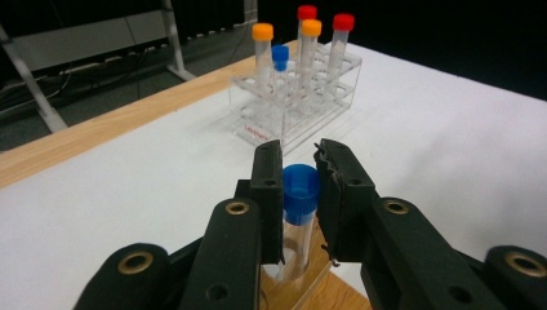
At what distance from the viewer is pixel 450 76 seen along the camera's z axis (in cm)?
48.2

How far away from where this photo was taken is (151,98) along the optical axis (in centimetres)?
44.4

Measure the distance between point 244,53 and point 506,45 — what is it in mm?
1725

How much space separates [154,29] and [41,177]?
160.1 centimetres

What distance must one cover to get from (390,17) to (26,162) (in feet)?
3.368

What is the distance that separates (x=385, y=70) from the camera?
49.9 centimetres

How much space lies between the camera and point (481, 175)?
302mm

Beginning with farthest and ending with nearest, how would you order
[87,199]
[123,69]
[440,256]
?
[123,69] > [87,199] > [440,256]

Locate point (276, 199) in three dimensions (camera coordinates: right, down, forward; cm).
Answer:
(0.1, 1.2, 7.5)

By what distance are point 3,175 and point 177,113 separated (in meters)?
0.202

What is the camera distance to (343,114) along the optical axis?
0.387m

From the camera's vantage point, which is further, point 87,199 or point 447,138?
point 447,138

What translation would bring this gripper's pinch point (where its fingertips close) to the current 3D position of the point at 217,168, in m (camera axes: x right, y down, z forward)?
(-0.070, 0.006, 0.188)

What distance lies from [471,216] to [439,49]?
756mm

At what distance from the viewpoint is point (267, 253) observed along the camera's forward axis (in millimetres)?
82

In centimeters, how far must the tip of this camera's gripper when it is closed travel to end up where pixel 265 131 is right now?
20.3

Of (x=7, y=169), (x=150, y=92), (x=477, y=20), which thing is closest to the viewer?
(x=7, y=169)

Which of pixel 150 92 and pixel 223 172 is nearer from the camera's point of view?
pixel 223 172

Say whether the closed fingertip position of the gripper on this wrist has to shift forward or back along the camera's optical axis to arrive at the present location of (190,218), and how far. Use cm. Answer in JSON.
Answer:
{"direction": "forward", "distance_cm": 13.9}

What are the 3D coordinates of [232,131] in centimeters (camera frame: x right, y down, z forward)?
(-5.1, -3.1, 35.2)

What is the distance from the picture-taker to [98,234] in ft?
0.781

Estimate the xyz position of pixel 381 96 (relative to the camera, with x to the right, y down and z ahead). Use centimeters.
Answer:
(16.4, -9.1, 42.7)

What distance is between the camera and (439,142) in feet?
1.128

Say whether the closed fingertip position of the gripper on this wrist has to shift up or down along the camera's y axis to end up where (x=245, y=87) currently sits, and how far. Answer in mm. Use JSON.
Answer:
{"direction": "up", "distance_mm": 78}

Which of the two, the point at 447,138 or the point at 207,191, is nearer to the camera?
the point at 207,191

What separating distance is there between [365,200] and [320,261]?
6.9 cm

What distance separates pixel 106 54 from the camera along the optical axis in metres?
1.900
